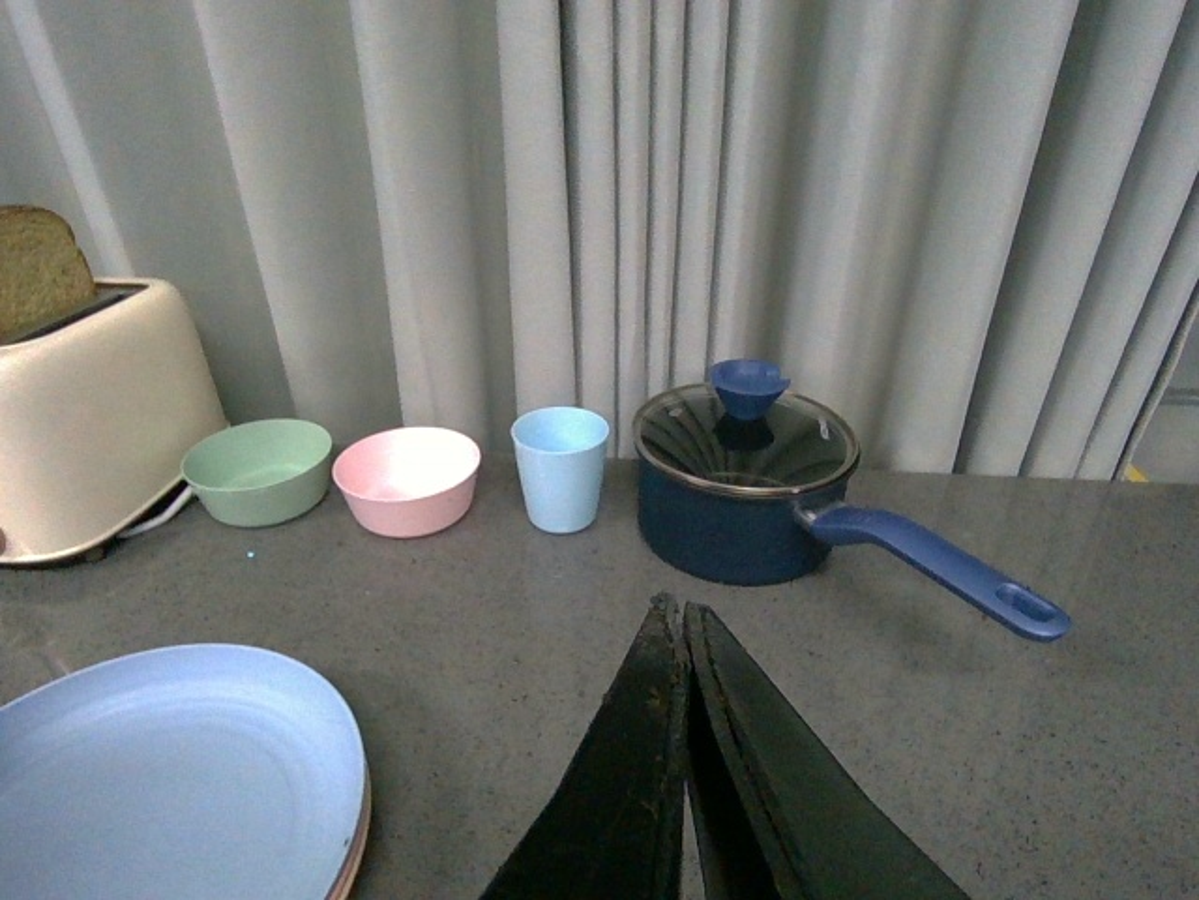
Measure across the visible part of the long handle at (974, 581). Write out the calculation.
Physical size ≈ 16.5 cm
Edges: (818, 508), (1069, 626)
Size in the image = sqrt((1069 - 818)^2 + (626 - 508)^2) = 277 px
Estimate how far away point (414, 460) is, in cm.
65.4
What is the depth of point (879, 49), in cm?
51.8
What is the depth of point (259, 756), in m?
0.393
